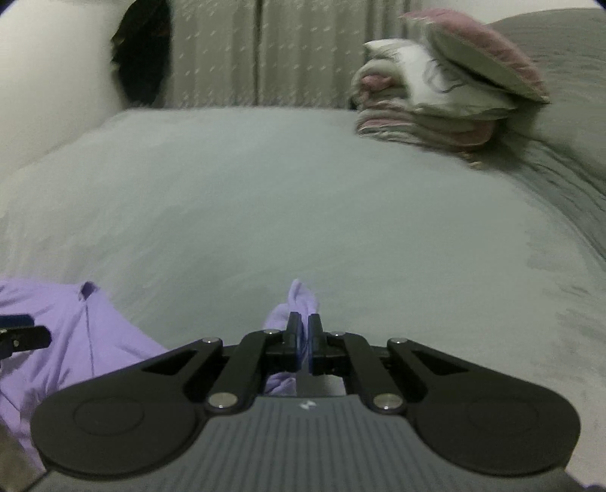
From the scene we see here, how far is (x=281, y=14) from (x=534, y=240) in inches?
91.98

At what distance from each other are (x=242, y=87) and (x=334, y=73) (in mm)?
770

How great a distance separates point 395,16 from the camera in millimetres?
1549

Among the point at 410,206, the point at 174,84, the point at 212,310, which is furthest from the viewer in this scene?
the point at 174,84

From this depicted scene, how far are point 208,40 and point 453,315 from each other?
2580 mm

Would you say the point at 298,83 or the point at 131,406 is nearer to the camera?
the point at 131,406

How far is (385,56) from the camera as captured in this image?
81.2 centimetres

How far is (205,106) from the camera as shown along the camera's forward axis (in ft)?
6.973

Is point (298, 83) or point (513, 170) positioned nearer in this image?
point (513, 170)

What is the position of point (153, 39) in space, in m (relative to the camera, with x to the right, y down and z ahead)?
(-1.236, -1.735, 1.566)

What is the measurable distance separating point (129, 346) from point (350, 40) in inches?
93.37

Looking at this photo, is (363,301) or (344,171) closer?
(363,301)

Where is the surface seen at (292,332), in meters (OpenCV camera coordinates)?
(-0.005, 0.032, 0.109)

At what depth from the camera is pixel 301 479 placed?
3.4cm

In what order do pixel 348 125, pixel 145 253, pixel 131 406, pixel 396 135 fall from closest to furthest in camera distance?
pixel 131 406, pixel 145 253, pixel 396 135, pixel 348 125

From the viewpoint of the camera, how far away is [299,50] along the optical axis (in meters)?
1.827

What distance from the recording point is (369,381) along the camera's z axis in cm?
6.2

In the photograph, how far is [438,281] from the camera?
27.6 cm

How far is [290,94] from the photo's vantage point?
204.7 centimetres

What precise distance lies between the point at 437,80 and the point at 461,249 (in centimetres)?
59.4

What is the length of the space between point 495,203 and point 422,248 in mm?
267

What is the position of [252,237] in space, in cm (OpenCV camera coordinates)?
(-6.3, -1.7, 33.0)

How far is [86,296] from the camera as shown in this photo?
0.222 meters
